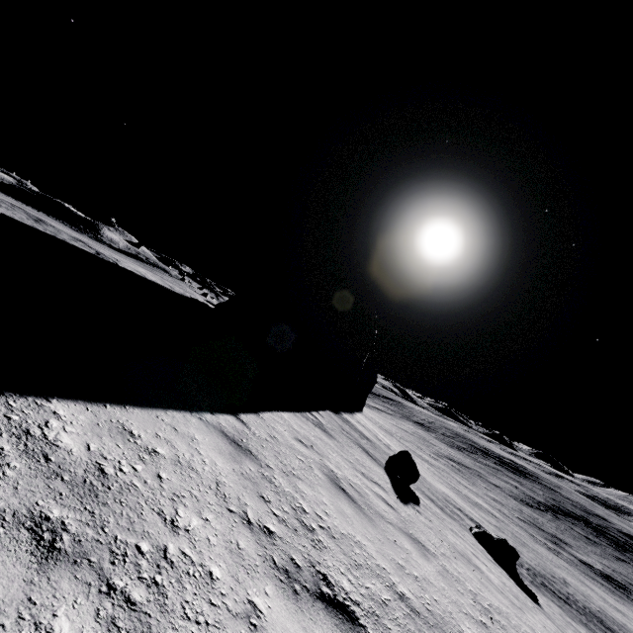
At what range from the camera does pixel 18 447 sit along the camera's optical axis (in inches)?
78.9

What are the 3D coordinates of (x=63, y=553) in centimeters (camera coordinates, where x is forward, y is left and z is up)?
(164, 131, -123)

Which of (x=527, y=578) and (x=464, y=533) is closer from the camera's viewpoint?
(x=464, y=533)

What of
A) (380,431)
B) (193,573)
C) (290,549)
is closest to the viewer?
(193,573)

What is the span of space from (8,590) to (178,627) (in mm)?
845

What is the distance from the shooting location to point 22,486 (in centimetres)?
180

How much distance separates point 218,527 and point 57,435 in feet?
4.69

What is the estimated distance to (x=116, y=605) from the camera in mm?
1598

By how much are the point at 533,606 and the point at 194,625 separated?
1068cm

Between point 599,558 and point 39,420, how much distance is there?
4468cm

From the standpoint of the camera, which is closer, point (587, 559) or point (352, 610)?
point (352, 610)

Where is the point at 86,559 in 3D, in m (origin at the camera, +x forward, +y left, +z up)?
(1.70, 1.23, -1.30)

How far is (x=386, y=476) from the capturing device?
9805 millimetres

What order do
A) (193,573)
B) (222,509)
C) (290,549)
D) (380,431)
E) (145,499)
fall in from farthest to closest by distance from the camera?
(380,431)
(290,549)
(222,509)
(145,499)
(193,573)

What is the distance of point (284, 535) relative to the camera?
323 cm

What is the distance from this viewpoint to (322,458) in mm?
6863

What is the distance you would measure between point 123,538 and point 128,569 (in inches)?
8.0

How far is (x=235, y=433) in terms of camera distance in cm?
477

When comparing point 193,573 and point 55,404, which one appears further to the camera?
point 55,404

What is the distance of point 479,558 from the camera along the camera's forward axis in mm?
8883

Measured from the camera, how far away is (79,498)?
198cm

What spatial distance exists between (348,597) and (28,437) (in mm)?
3068

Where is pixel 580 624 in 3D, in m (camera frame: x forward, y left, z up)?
(11.59, -9.66, -11.29)
